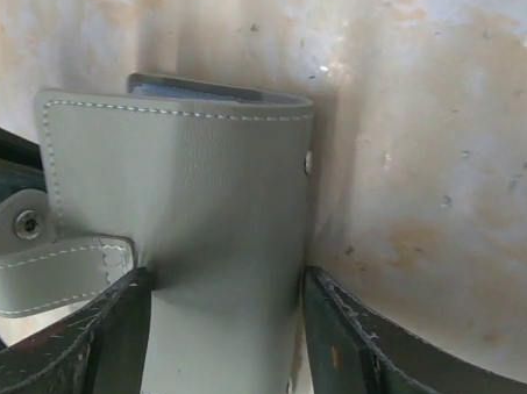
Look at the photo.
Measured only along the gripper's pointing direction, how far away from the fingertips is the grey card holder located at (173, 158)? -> 0.013 m
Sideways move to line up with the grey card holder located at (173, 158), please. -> left 0.013 m
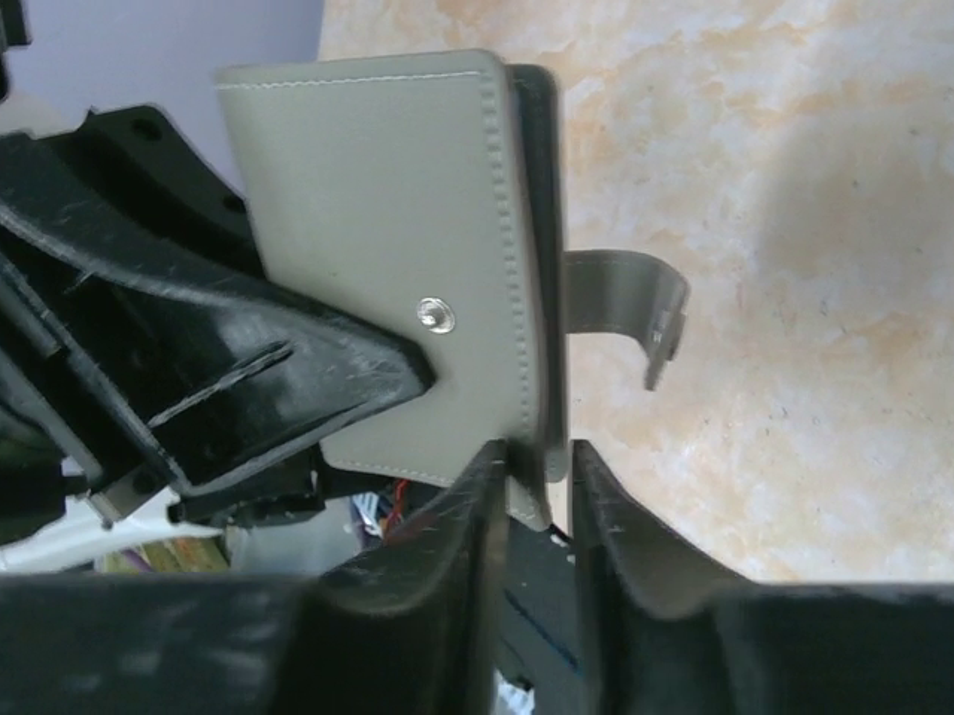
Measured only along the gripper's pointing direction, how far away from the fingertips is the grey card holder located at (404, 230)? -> 0.026 m
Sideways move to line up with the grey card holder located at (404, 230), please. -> left 0.027 m
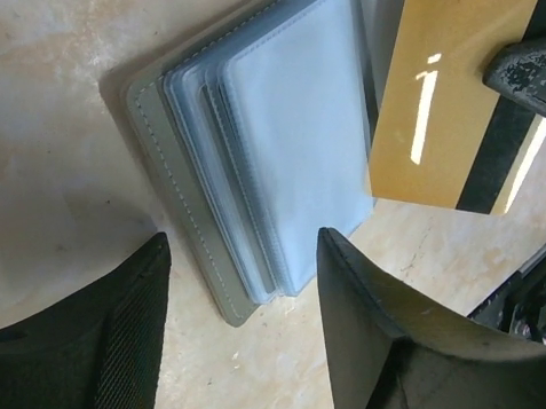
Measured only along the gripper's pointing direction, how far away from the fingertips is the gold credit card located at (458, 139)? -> 0.037 m
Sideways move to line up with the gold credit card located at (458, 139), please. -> right 0.073 m
